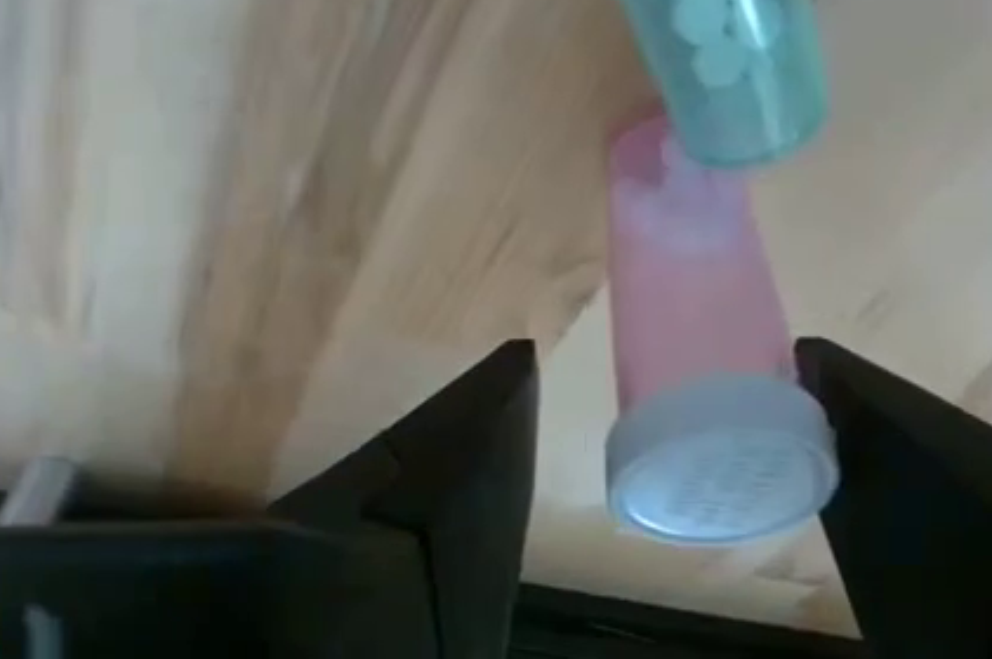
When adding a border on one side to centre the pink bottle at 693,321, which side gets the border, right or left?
right
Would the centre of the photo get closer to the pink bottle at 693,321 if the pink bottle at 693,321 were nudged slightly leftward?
yes
